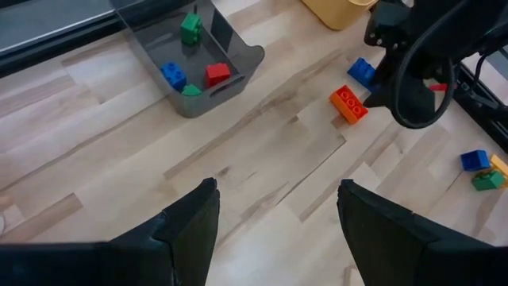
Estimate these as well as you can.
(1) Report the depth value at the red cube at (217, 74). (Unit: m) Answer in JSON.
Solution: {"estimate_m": 0.378}
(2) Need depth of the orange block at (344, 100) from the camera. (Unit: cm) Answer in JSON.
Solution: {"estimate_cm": 44.1}
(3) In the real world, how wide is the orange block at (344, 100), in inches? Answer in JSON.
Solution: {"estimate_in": 1.5}
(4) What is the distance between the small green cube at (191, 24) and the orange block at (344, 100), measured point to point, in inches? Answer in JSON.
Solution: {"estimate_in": 10.9}
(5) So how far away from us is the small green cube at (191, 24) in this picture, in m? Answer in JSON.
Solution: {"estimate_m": 0.392}
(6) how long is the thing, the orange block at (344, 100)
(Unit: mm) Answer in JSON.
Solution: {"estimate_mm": 61}
